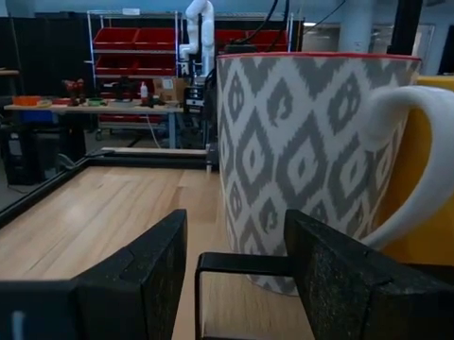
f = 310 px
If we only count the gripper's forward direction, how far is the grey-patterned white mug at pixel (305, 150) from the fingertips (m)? Around 0.030 m forward.
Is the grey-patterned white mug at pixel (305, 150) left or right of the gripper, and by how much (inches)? From here, 1.2 in to the right.
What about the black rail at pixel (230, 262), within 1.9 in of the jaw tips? yes
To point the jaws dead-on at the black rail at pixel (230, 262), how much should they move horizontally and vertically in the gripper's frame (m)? You'd move 0.003 m to the left and 0.021 m down.
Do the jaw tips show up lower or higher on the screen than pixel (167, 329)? The jaw tips are higher in the picture.
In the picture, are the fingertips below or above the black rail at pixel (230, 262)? The fingertips appear above the black rail at pixel (230, 262) in the picture.
